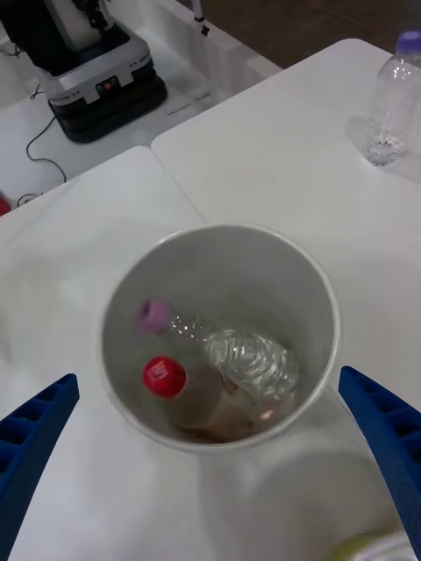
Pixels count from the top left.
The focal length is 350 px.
Query: Point (96, 19) and point (341, 529): which of them is farther from the lens?
Result: Point (96, 19)
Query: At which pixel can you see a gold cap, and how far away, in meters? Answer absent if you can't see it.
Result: absent
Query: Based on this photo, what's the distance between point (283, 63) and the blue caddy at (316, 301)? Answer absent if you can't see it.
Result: absent
Query: At which pixel can you see a purple cap, and how far away, in meters? Answer absent if you can't see it.
Result: (153, 316), 0.35 m
